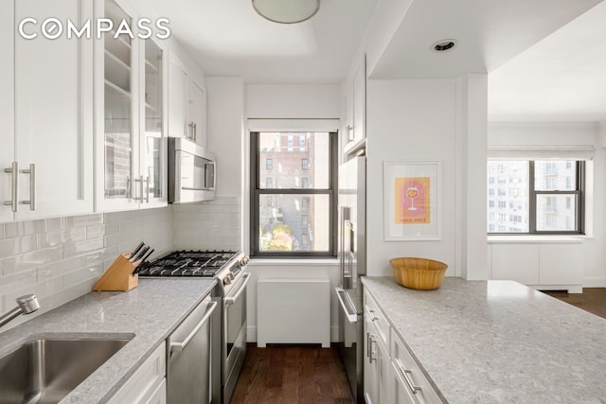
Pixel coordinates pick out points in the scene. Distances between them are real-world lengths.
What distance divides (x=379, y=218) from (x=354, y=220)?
6.6 inches

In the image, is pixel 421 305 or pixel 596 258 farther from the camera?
pixel 596 258

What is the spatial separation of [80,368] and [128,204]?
28.5 inches

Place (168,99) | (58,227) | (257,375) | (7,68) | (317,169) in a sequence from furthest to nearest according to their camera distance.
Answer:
(317,169) > (257,375) > (168,99) > (58,227) > (7,68)

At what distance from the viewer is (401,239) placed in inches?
86.0

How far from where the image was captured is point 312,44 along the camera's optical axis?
2.35 meters

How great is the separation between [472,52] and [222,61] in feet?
6.05

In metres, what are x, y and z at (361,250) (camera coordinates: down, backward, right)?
(0.32, -2.17, 0.39)

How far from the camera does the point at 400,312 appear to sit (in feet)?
5.02

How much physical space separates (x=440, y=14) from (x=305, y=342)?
8.85 feet

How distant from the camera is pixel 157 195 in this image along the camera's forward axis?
1.96 meters

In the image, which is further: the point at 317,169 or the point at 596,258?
the point at 596,258

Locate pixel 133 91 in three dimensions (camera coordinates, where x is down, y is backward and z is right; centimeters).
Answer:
(-56, -165, -86)

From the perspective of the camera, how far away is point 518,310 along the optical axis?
61.8 inches

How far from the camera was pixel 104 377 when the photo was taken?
3.21 ft

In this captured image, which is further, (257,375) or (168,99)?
(257,375)

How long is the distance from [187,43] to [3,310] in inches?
76.2

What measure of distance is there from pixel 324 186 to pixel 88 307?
2.36 meters

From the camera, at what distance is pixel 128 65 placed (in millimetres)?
1619

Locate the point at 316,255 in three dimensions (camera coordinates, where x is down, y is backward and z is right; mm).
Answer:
(562, -3379, 143)

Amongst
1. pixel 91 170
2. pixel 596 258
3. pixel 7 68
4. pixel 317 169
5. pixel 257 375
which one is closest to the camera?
pixel 7 68

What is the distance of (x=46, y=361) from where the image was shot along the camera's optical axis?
3.96ft

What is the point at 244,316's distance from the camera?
2871 millimetres
